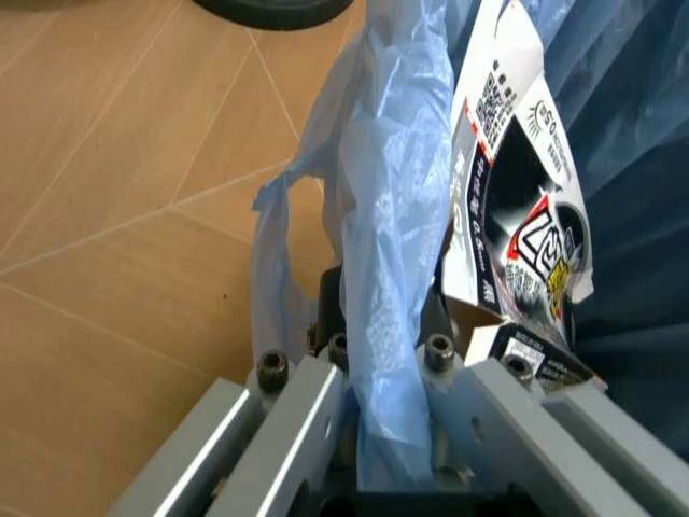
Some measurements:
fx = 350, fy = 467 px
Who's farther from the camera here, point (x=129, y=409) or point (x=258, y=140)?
point (x=258, y=140)
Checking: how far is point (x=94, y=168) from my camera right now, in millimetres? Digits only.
470
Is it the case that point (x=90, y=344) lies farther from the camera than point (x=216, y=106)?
No.
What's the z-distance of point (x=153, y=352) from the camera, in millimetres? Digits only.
403
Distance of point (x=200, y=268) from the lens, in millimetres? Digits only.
450
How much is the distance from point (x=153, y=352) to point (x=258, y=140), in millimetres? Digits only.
276
